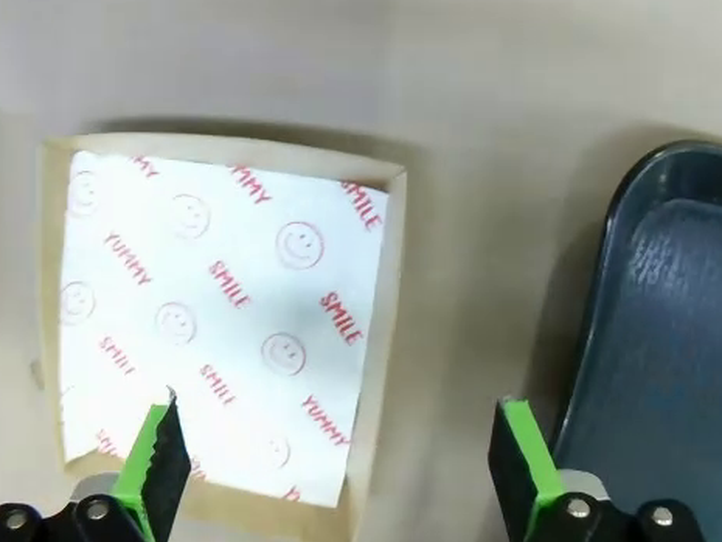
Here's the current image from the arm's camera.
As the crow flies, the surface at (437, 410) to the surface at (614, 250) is 9.1 cm.
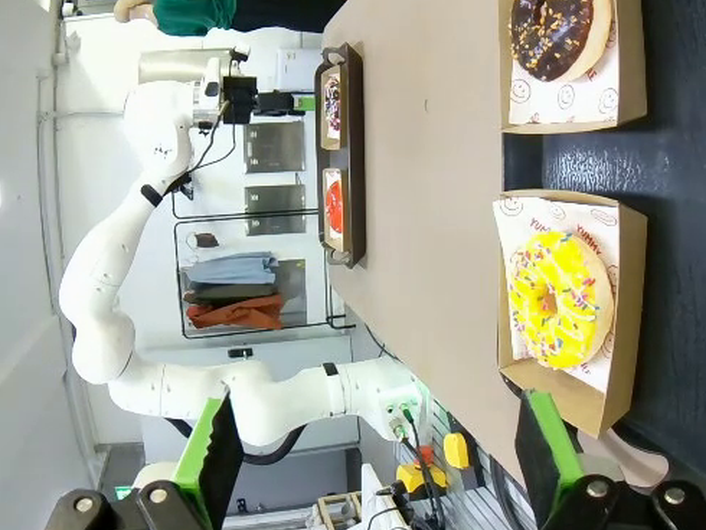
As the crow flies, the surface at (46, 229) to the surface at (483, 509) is 391.6 cm.
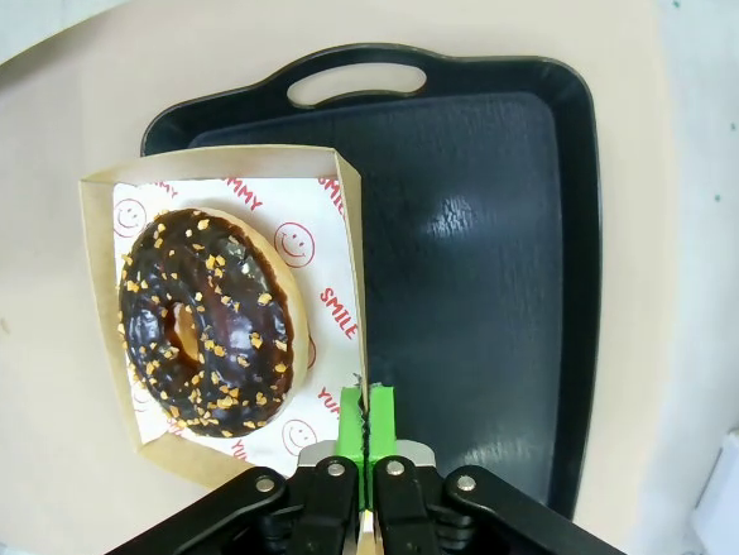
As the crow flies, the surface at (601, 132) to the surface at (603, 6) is 9.1 cm.
